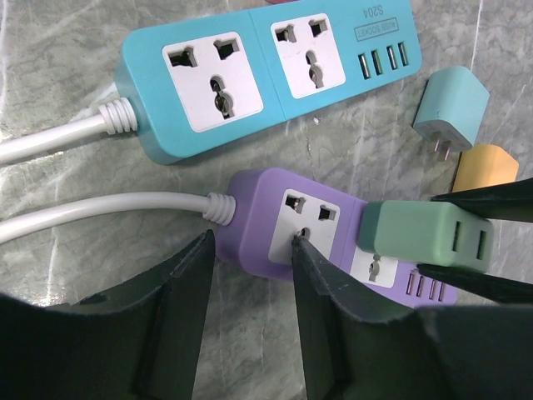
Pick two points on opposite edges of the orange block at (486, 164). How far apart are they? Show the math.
Real span ~ 4.3 cm
Opposite edges: (456, 170), (516, 160)
Span in the image = sqrt((516 - 456)**2 + (170 - 160)**2) = 61 px
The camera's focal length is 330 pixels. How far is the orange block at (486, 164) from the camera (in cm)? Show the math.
Distance from the camera = focal length * real span / span in the image = 330 * 4.3 / 61 = 23.3 cm
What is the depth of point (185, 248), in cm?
12.1
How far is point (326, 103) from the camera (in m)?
0.155
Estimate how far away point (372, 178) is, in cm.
21.3
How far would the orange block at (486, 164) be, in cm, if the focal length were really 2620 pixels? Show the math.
Distance from the camera = focal length * real span / span in the image = 2620 * 4.3 / 61 = 184.7 cm
